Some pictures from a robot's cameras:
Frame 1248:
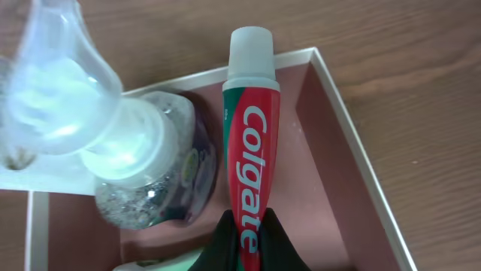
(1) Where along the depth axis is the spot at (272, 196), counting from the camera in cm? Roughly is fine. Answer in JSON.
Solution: {"value_cm": 22}
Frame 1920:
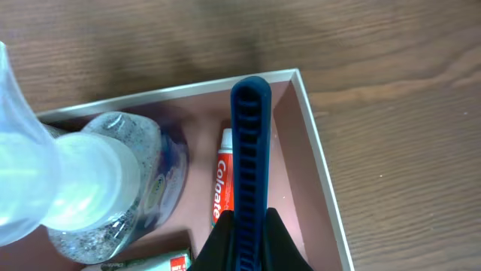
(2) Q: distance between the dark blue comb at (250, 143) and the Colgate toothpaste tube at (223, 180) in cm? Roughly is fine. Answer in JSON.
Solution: {"value_cm": 14}
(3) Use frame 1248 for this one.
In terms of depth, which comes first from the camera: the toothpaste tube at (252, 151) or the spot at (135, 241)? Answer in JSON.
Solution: {"value": "toothpaste tube at (252, 151)"}
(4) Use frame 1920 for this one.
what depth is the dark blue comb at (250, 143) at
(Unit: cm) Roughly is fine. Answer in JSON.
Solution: {"value_cm": 7}
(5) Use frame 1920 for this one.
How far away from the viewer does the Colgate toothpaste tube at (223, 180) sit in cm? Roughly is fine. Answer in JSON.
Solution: {"value_cm": 21}
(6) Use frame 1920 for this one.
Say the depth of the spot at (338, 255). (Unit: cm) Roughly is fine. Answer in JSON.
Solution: {"value_cm": 14}
